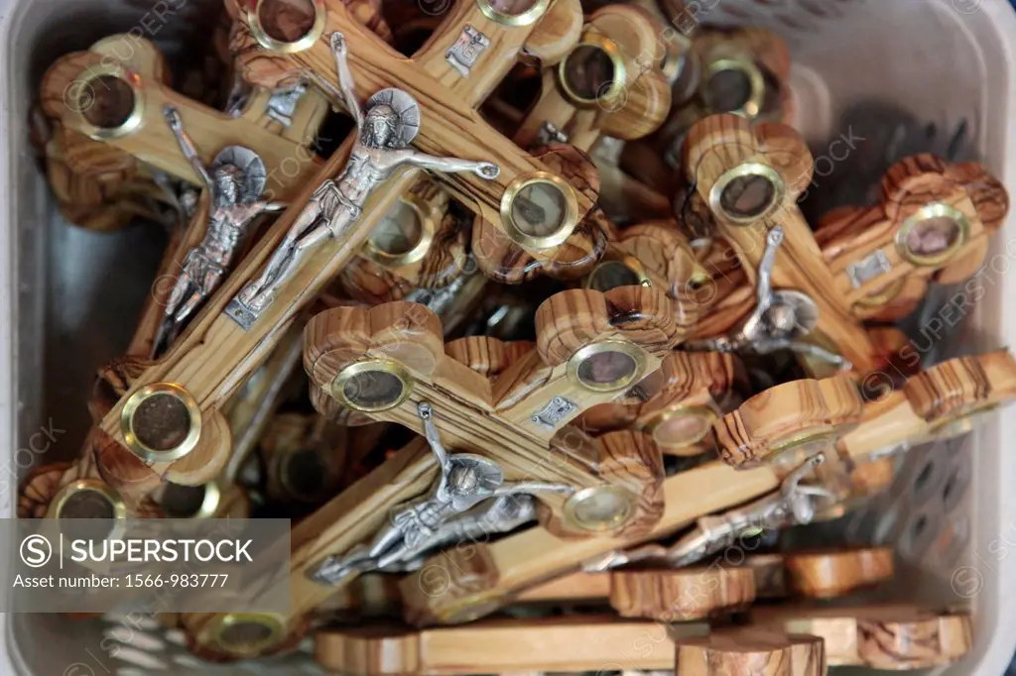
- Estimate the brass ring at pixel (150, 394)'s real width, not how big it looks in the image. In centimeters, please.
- 1.4 cm.
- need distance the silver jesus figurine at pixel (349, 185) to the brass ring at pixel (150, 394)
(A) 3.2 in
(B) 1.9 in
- B
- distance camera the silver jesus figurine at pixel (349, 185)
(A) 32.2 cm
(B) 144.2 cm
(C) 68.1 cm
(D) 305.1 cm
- A
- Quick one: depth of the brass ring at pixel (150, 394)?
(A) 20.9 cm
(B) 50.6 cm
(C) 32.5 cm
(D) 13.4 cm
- C
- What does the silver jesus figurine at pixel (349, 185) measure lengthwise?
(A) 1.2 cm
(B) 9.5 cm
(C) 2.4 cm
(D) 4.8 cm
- D
